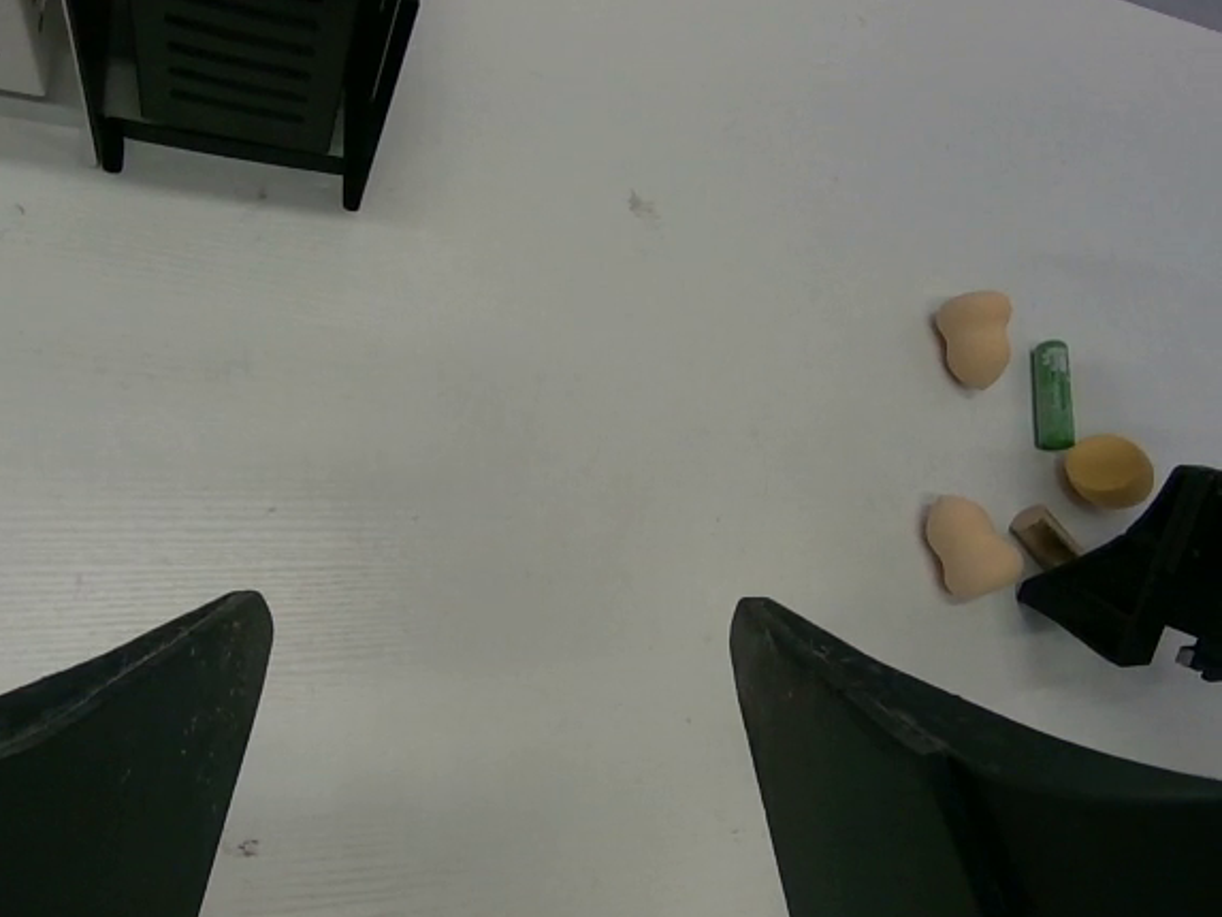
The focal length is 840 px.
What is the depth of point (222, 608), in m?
0.131
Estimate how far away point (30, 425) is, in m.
0.318
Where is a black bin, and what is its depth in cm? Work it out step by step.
Position in the image: (242, 75)
Edges: (137, 70), (344, 70)
Size in the image = 344 - 137 = 207 px
True size ≈ 7.7 cm
Distance from the camera = focal length × true size / size in the image = 840 × 7.7 / 207 = 31.2 cm
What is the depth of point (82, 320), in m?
0.332
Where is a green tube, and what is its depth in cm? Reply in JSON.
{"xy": [1052, 393], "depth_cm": 49.6}
